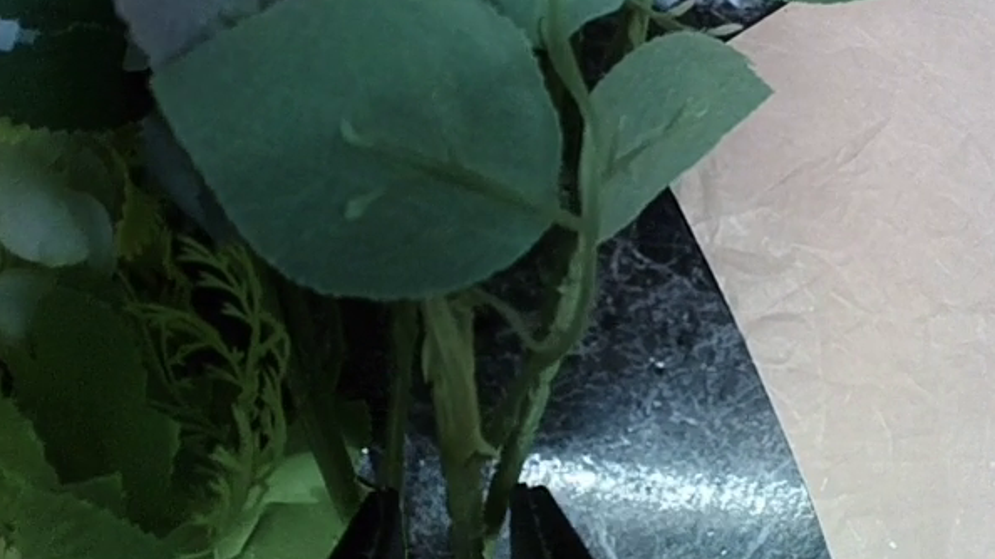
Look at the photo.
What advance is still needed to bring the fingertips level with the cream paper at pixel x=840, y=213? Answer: 0.026 meters
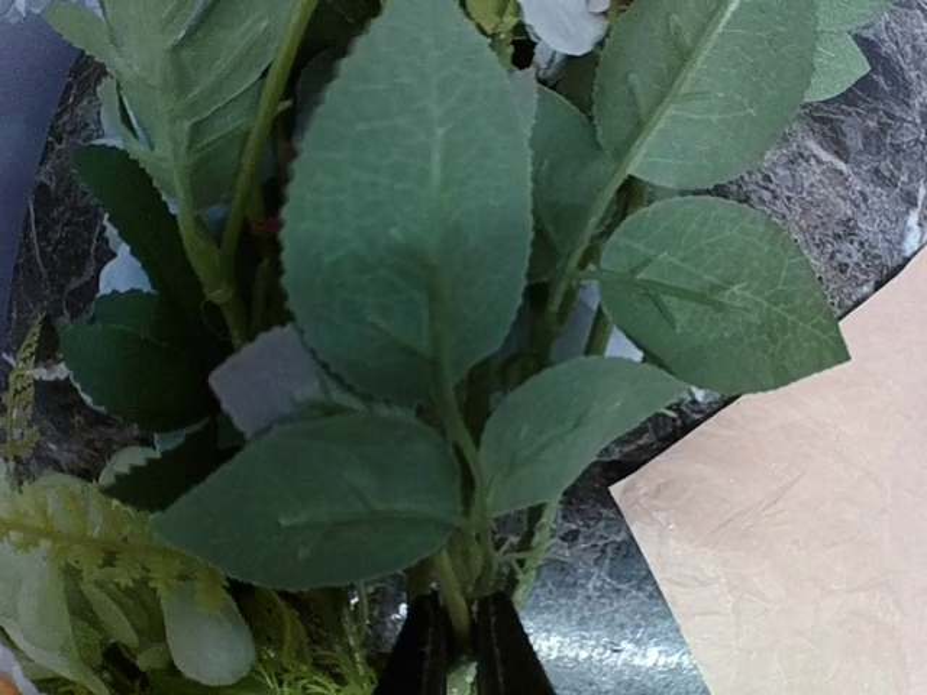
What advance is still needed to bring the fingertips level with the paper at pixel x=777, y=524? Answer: 0.020 meters
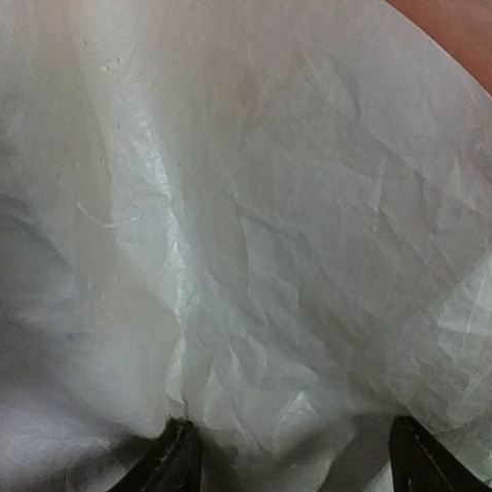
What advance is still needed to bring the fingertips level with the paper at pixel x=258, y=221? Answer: 0.029 meters
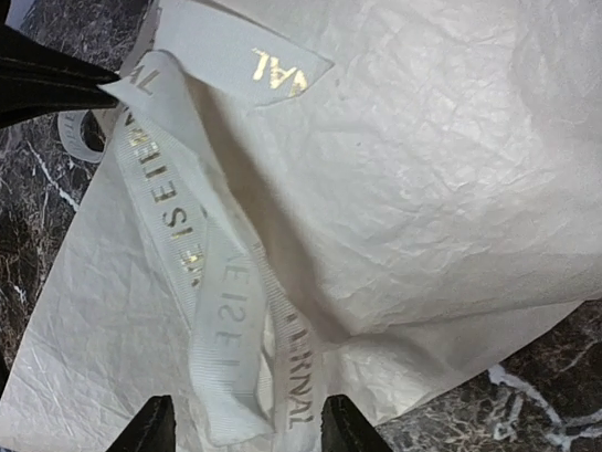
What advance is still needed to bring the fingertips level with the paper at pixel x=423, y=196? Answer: 0.024 meters
